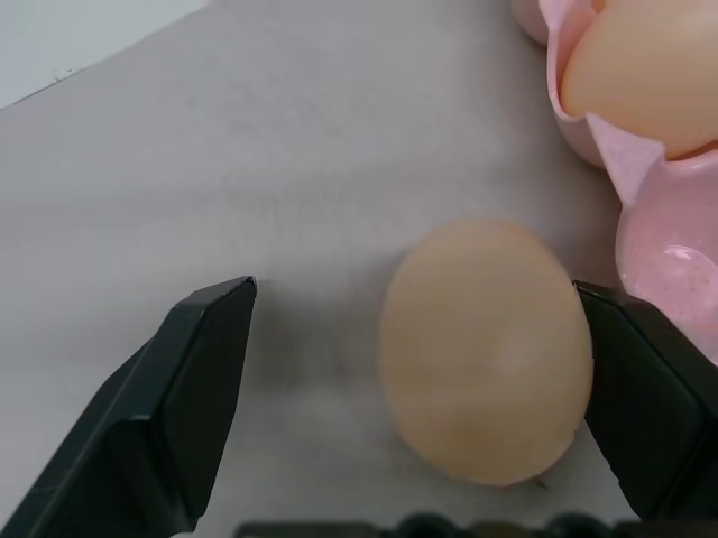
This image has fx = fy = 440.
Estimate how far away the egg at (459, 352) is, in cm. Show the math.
Actual size ~ 3.8 cm
Edge pixels: (379, 352), (590, 352)
Apparent size = 590 - 379 = 211 px
Distance from the camera = focal length * actual size / apparent size = 440 * 3.8 / 211 = 7.9 cm
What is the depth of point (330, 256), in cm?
10.9
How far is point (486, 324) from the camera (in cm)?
7.7
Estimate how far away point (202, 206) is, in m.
0.11
